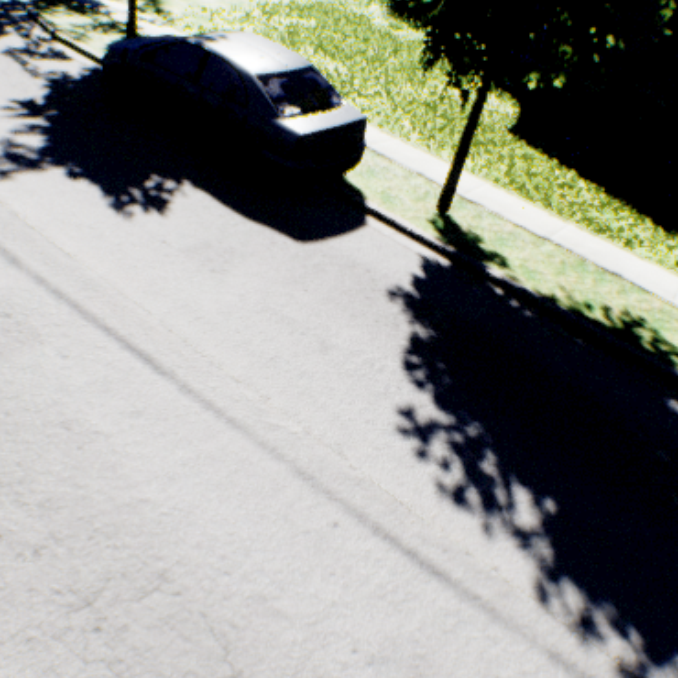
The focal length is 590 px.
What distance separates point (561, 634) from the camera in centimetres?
435

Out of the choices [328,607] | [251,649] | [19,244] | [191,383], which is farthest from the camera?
[19,244]

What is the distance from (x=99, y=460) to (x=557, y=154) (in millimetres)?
12720

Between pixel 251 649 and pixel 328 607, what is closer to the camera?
pixel 251 649

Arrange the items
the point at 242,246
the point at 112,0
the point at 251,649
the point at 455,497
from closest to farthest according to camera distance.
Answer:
the point at 251,649
the point at 455,497
the point at 242,246
the point at 112,0

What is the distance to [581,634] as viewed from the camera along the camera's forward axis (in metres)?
4.38

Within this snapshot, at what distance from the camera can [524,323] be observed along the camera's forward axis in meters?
7.88

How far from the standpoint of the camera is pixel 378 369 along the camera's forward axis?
6.42 m

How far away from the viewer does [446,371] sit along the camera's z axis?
262 inches

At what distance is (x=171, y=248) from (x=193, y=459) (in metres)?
3.36

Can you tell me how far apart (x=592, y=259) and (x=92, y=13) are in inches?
503

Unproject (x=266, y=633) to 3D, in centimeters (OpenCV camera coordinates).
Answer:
(-48, 200, 394)

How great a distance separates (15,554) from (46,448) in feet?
3.07

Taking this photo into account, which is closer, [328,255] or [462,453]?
[462,453]

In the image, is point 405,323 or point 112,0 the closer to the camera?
point 405,323

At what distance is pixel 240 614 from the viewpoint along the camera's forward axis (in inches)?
158

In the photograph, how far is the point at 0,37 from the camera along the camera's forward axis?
12013 mm

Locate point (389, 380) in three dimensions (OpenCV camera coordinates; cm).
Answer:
(56, 46, 631)

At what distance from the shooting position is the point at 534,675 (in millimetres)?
4064

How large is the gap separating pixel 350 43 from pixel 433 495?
1547 centimetres

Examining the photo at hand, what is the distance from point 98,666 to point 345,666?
61.1 inches

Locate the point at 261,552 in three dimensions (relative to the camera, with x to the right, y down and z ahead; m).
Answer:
(-0.57, 1.62, 4.40)

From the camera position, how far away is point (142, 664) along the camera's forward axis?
12.0 ft
